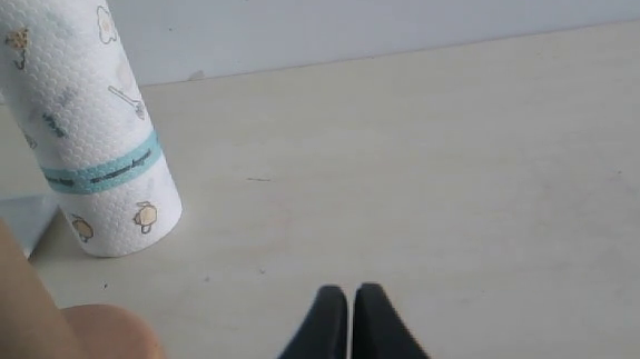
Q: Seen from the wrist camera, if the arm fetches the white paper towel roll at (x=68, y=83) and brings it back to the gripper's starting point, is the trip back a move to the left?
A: no
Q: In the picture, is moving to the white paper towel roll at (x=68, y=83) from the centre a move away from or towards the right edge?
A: away from
